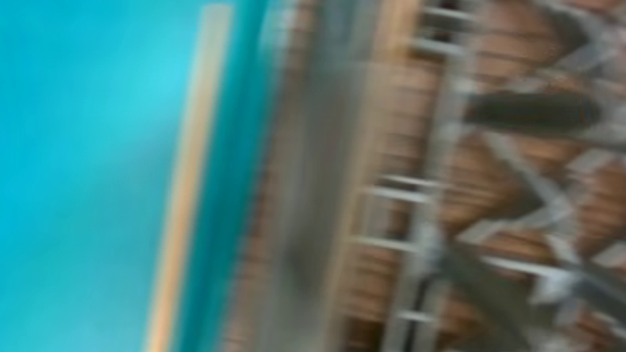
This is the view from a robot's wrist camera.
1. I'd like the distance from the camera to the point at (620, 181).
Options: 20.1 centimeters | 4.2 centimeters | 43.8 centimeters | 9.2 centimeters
20.1 centimeters
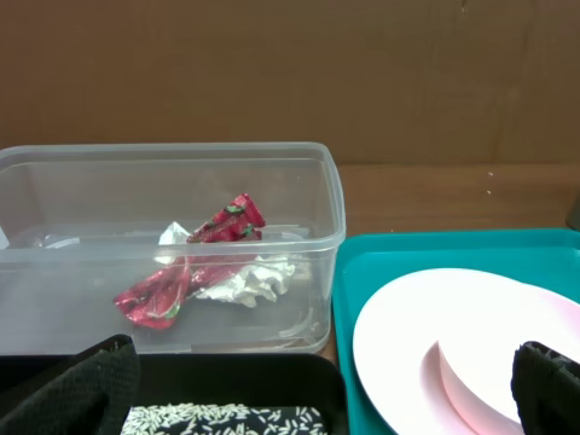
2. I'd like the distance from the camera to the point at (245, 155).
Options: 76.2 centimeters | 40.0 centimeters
40.0 centimeters
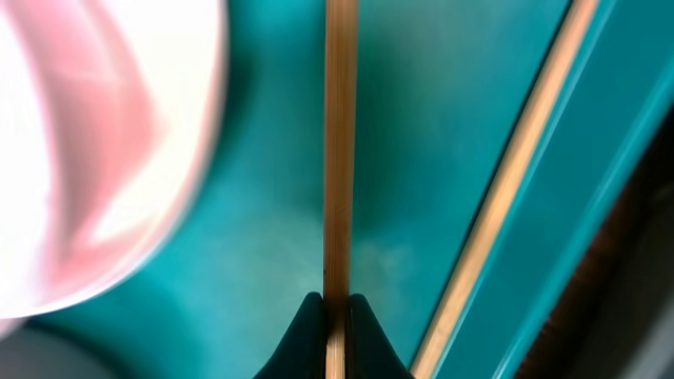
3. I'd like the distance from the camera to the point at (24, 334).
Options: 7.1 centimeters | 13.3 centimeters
13.3 centimeters
